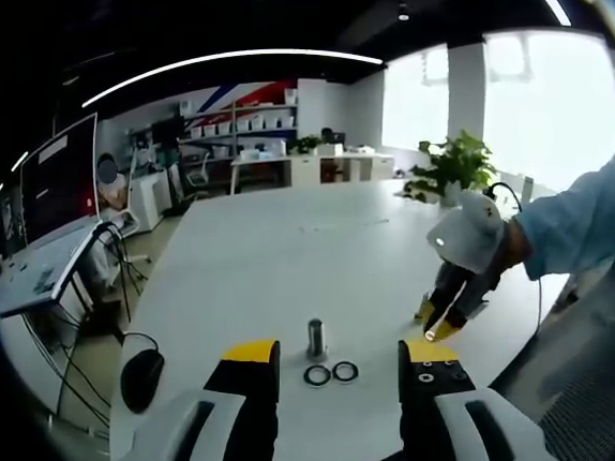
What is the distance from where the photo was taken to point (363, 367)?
0.260 metres

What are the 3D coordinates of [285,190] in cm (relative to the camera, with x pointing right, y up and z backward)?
(-11.9, 21.3, -119.4)

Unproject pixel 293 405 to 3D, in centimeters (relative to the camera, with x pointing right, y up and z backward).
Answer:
(-2.5, -21.1, -21.5)

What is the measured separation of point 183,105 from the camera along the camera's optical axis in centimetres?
425.3

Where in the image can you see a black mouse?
(141, 374)

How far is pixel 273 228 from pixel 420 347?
2.131 ft

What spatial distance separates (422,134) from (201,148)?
4645 mm

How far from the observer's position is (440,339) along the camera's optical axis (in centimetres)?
23.9

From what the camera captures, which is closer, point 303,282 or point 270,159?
point 303,282

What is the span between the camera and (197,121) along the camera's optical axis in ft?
15.457

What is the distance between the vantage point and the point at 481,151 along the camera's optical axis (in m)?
0.736

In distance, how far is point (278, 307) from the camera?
0.386 metres

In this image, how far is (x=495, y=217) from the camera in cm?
15.0

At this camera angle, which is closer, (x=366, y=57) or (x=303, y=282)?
(x=303, y=282)

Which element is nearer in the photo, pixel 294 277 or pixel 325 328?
pixel 325 328

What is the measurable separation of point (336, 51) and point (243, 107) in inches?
94.88

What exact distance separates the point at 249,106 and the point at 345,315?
5390 mm

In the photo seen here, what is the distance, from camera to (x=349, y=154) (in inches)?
125.69
